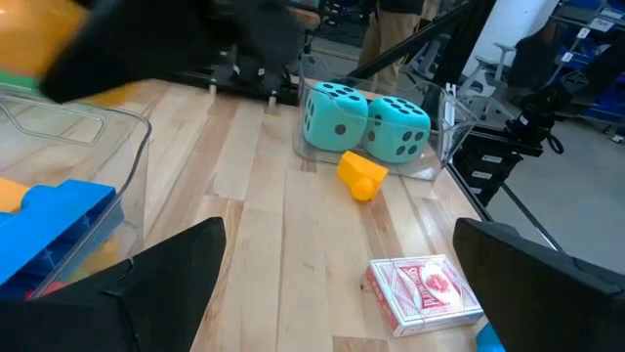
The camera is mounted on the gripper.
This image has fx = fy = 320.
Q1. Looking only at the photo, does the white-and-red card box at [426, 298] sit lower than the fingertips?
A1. Yes.

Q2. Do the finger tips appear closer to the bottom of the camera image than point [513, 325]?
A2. No.

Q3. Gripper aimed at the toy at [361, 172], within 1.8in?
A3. No.

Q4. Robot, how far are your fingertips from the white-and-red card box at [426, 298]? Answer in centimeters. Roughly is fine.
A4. 21cm.

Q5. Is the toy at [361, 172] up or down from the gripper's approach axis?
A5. Down.

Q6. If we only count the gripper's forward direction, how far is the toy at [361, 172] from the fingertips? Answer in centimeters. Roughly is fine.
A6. 28cm.

